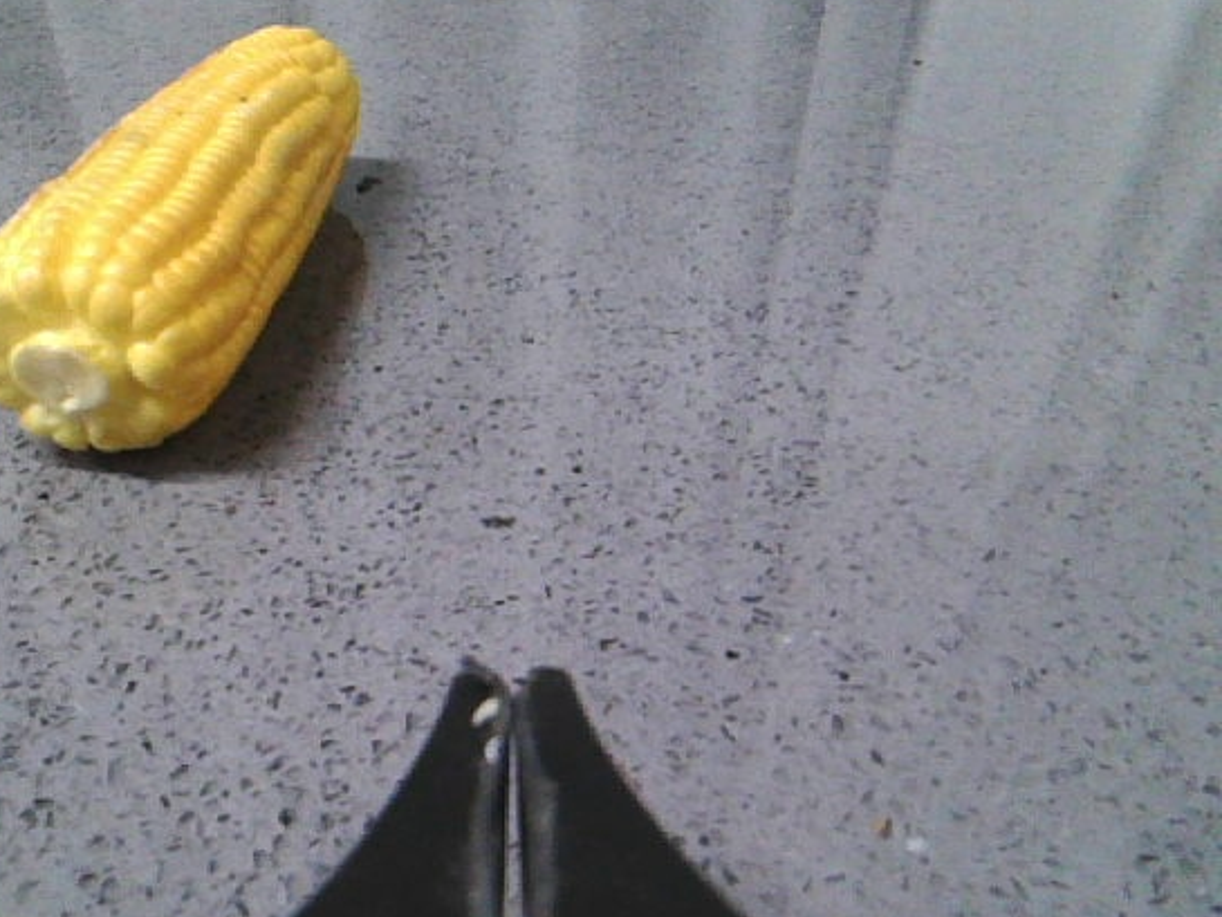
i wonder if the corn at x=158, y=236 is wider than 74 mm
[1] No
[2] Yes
[1]
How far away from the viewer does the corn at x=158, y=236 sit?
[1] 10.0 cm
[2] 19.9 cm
[2]
